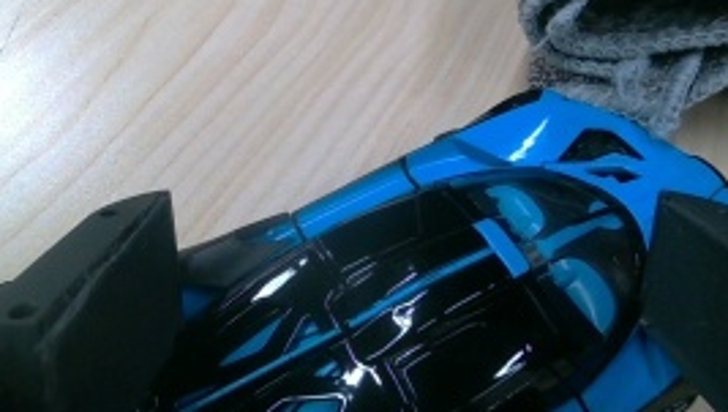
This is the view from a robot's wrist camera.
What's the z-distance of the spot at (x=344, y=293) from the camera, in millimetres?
100 millimetres
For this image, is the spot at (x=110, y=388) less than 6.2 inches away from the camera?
yep
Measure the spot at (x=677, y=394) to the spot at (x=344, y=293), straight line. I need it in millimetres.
58 millimetres
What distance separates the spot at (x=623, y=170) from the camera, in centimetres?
11.2 centimetres
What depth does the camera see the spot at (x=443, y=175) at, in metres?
0.117 metres
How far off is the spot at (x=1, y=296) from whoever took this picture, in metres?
0.065 metres
